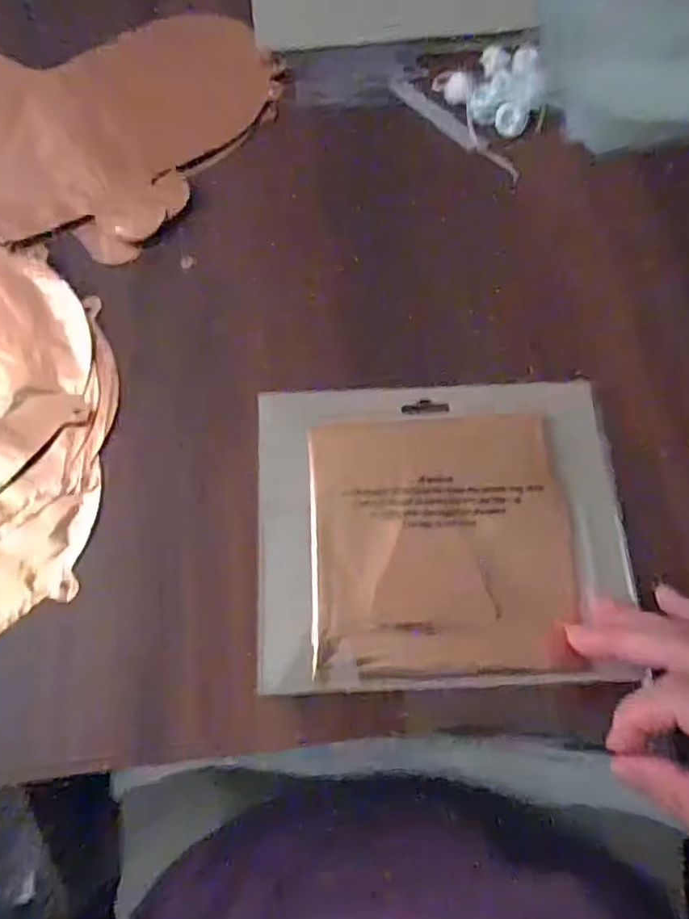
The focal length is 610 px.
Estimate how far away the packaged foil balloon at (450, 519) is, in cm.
32.8
